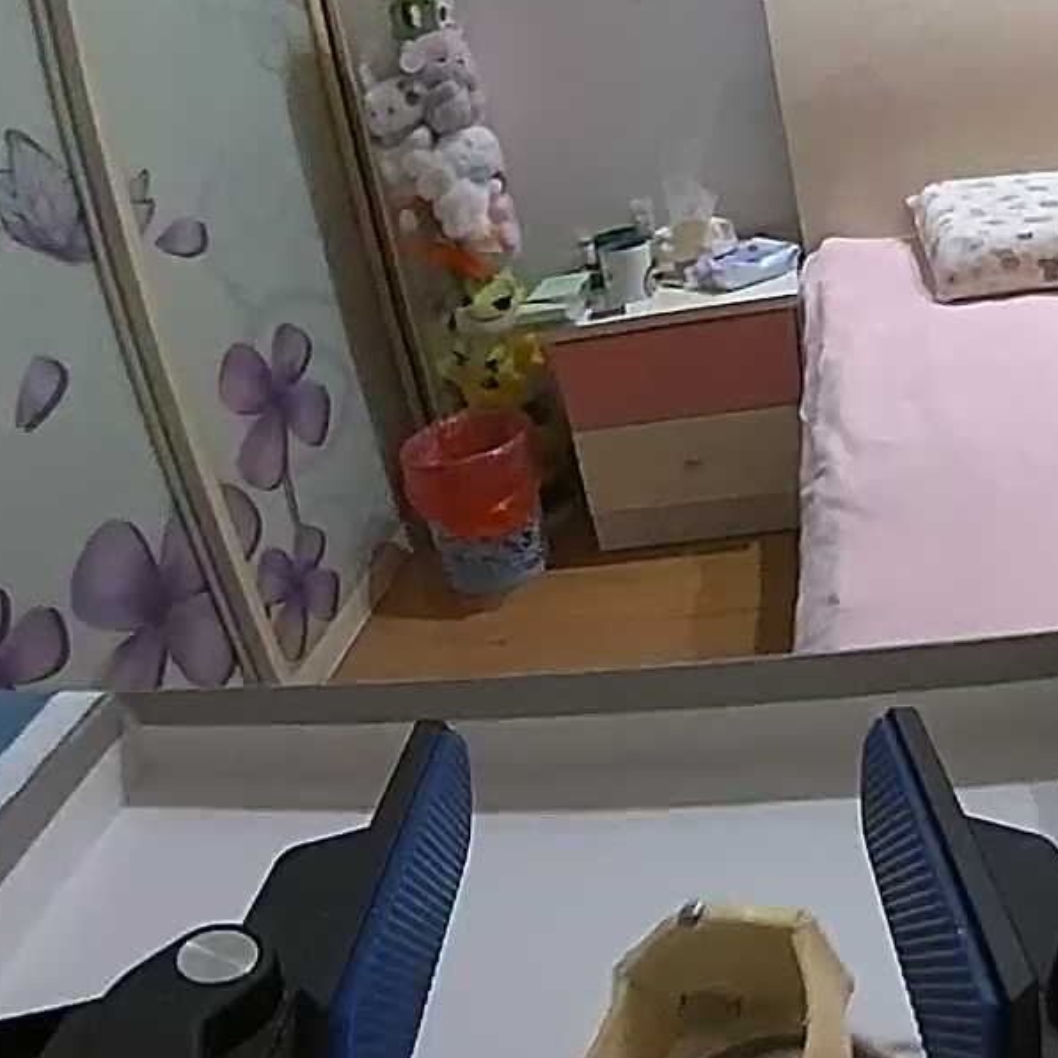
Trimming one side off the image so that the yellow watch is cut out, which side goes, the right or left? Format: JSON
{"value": "right"}

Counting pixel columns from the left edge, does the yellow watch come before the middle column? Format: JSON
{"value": "no"}

